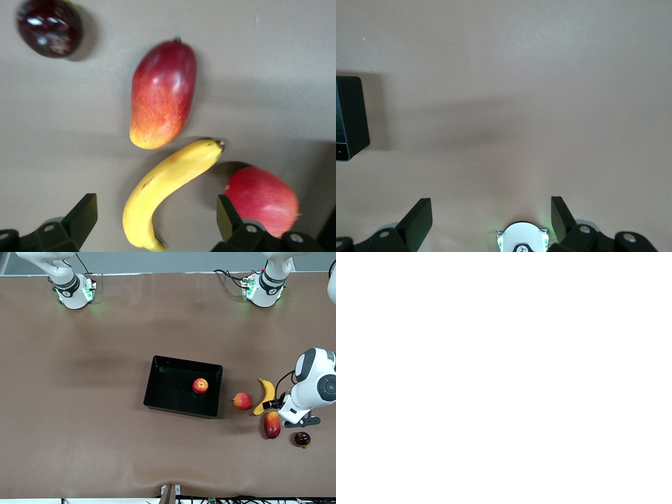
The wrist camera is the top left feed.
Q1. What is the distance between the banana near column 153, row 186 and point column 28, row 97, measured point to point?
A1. approx. 0.20 m

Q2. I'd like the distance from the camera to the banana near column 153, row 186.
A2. approx. 0.24 m

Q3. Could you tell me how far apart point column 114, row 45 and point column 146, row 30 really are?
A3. approx. 0.04 m

